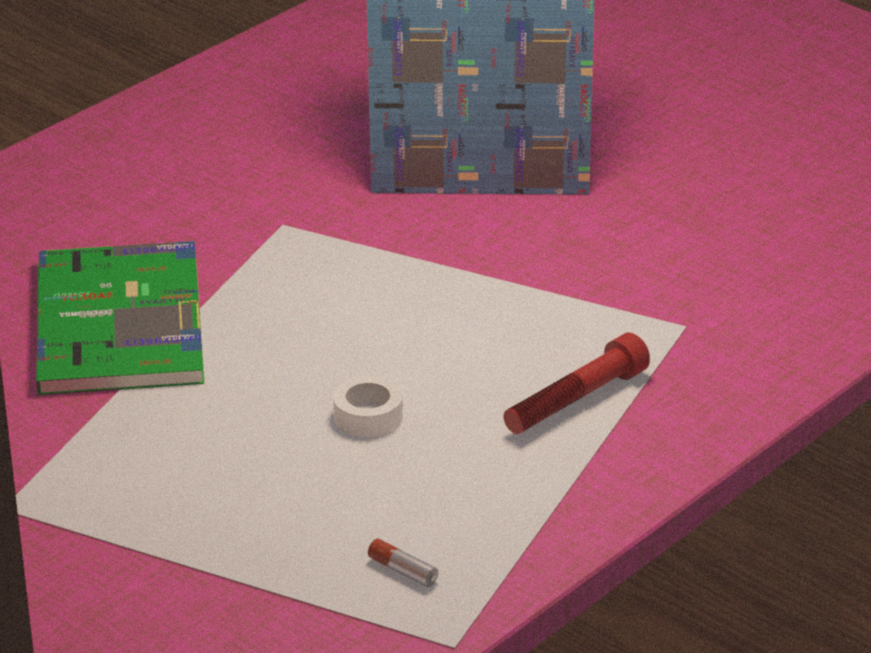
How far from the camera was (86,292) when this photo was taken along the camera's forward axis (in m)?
2.117

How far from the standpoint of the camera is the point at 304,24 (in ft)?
8.214

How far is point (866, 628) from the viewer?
2760 mm

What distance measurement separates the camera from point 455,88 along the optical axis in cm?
220.5

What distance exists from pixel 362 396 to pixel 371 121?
11.79 inches

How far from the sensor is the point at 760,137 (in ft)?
7.649

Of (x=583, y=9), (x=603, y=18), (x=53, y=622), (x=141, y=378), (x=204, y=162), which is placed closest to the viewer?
(x=53, y=622)

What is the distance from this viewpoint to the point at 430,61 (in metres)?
2.192

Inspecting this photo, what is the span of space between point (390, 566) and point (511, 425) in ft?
0.559

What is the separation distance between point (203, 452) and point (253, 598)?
16.5cm

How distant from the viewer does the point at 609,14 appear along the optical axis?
8.247 ft

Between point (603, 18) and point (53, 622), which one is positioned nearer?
point (53, 622)

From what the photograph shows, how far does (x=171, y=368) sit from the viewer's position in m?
2.033

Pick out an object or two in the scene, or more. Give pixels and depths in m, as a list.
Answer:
- bolt (581, 382): 2.001 m

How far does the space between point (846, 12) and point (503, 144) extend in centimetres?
44.4

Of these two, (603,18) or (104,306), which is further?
(603,18)

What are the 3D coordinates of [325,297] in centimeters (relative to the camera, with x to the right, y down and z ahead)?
(-8.4, -2.2, 213.4)

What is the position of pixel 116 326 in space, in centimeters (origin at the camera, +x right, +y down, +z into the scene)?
(-23.6, 0.0, 208.0)
